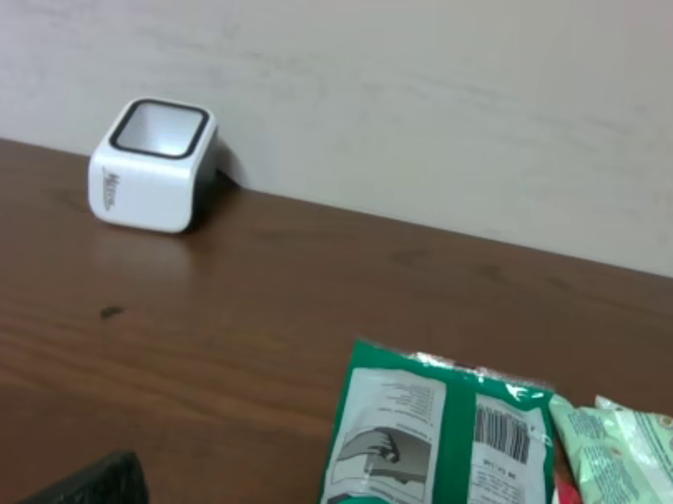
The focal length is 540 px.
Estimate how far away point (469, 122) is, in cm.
56.9
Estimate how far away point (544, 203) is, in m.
0.610
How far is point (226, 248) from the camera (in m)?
0.492
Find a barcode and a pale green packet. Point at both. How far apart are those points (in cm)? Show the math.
Barcode: at (502, 431), depth ≈ 32.8 cm
Pale green packet: at (628, 449), depth ≈ 32.7 cm
Difference across the image ≈ 7.8 cm
Depth difference = 32.8 - 32.7 = 0.1 cm
Straight-line distance = √(difference across the image² + depth difference²) = √(7.8² + 0.1²) = 7.8 cm
